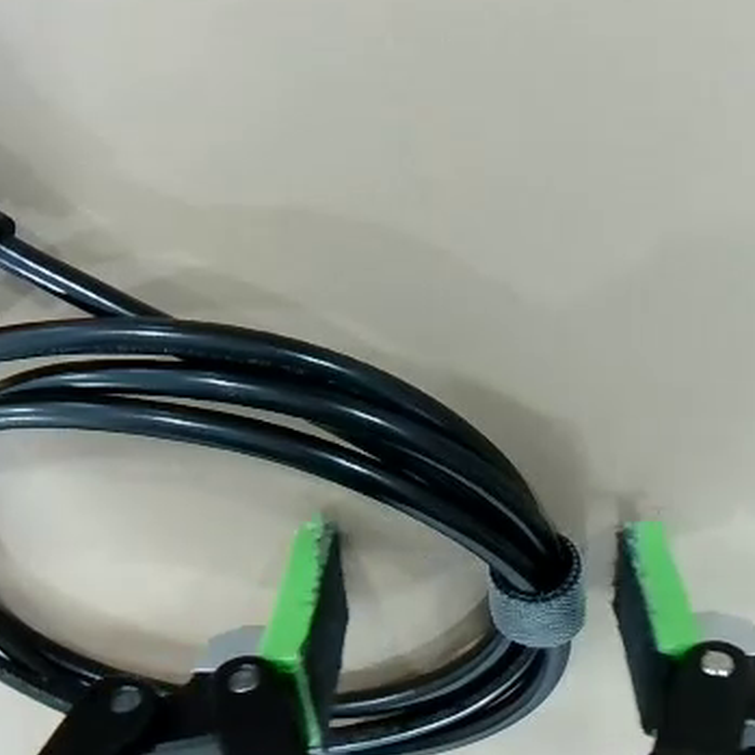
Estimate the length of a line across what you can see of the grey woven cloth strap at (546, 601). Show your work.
Actual size ≈ 1.8 cm
Opposite edges: (491, 618), (585, 590)
Apparent size = √((585 − 491)² + (618 − 590)²) = 98 px
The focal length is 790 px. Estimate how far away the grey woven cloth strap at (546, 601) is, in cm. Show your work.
Distance = focal length × actual size ÷ apparent size = 790 × 1.8 ÷ 98 = 14.5 cm
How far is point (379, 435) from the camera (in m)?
0.126
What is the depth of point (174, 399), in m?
0.123
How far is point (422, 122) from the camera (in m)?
0.128
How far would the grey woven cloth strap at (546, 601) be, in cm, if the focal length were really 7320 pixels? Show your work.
Distance = focal length × actual size ÷ apparent size = 7320 × 1.8 ÷ 98 = 134.4 cm
